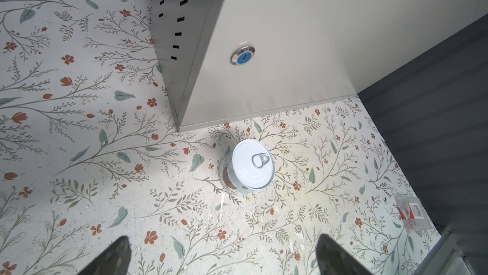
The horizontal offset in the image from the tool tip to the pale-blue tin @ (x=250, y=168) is 4.6 cm to the right.
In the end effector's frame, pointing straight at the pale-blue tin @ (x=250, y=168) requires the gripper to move down.
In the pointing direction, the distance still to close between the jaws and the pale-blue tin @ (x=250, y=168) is 17.5 cm.
